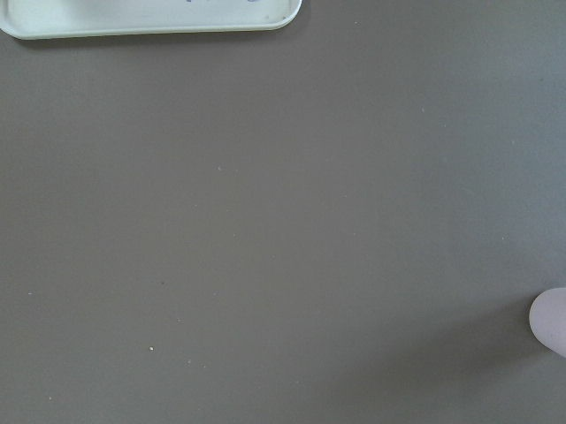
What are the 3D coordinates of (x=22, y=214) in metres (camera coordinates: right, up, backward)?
(-0.249, 0.000, -0.391)

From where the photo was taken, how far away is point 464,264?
394mm

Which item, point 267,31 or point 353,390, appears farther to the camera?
point 267,31

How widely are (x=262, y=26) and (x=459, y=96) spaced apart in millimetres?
208

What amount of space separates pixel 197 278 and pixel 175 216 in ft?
0.21

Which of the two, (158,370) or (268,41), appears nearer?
(158,370)

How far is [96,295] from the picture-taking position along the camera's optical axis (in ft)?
1.26

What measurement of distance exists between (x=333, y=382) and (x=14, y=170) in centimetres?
36.5

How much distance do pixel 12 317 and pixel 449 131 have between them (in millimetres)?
454

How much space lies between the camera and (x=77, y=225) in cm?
39.1

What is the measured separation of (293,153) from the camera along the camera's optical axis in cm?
40.2

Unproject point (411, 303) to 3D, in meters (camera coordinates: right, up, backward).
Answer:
(0.121, -0.084, -0.389)

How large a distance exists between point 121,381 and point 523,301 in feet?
1.26

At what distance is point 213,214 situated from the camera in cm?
39.4

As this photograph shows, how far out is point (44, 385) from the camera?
376mm

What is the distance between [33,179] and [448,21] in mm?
441

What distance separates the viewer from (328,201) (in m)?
0.40

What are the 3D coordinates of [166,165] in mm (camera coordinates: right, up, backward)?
(-113, 47, -398)

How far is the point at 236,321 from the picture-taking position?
1.263 feet

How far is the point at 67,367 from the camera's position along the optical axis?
1.240 ft

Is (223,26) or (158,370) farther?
(223,26)
